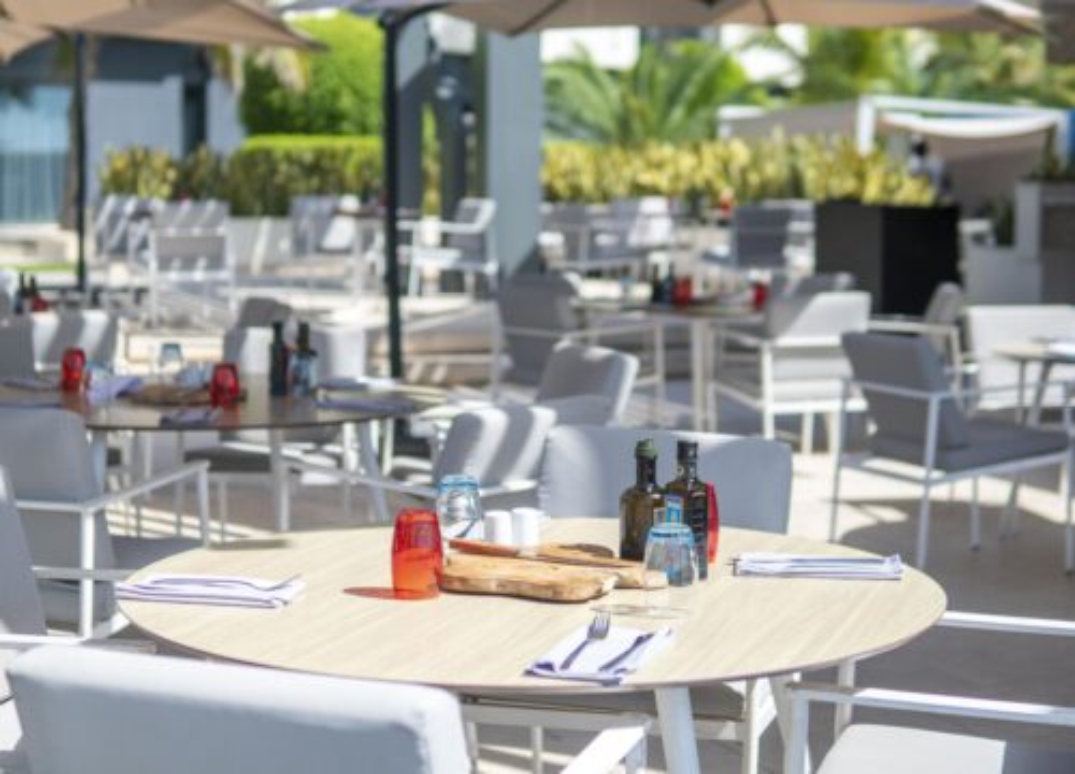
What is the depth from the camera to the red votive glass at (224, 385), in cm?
578.5
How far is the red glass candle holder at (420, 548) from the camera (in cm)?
334.2
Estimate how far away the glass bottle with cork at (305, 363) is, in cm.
596.1
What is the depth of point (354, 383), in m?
6.148
